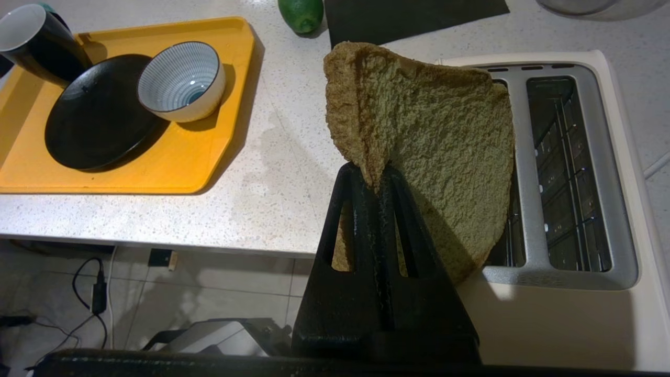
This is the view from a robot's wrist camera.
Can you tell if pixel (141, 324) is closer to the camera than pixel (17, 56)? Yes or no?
no
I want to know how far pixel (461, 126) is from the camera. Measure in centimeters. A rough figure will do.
16 cm
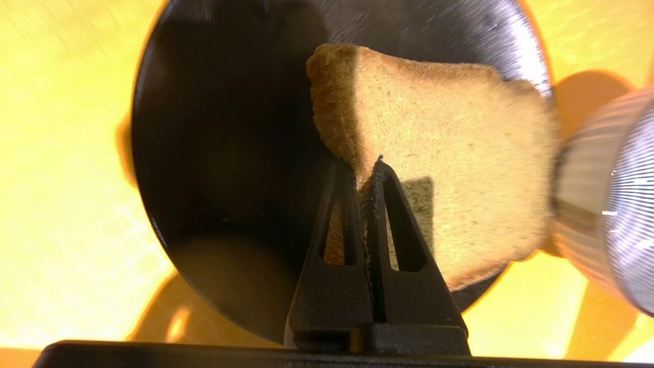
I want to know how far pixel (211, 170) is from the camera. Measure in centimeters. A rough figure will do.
14 cm
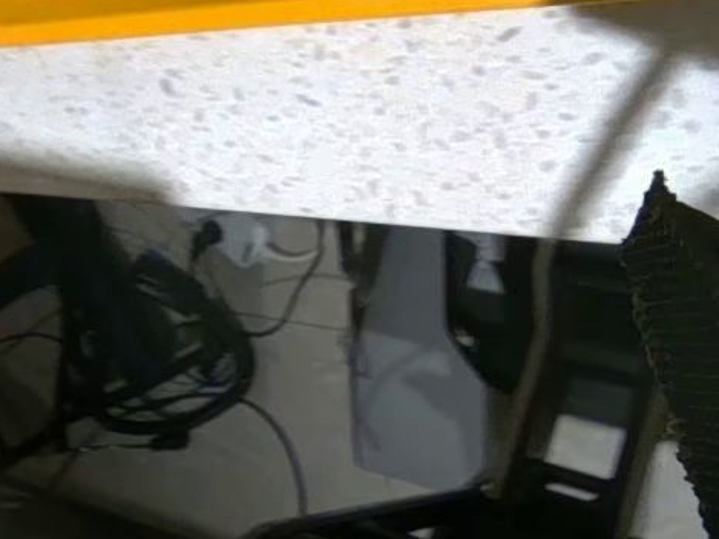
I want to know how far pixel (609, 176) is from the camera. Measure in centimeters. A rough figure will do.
21 cm
